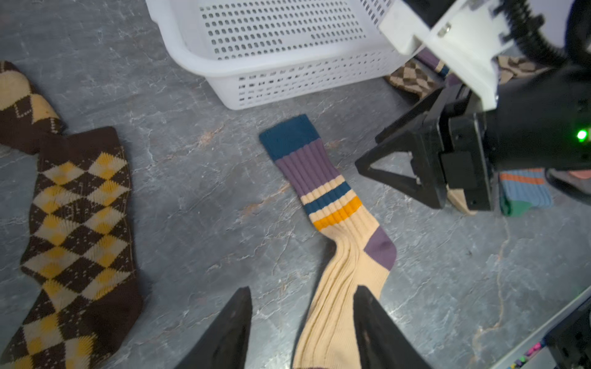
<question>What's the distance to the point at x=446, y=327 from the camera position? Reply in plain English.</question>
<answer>In this image, the depth of the point at x=446, y=327 is roughly 24.2 cm.</answer>
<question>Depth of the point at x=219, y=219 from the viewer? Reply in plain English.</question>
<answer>In camera coordinates, the point at x=219, y=219 has a depth of 22.9 cm.</answer>
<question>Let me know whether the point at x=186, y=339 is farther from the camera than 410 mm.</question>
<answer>No.</answer>
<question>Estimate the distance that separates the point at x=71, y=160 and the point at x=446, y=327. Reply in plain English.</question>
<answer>distance from the point at x=71, y=160 to the point at x=446, y=327 is roughly 44.5 cm</answer>
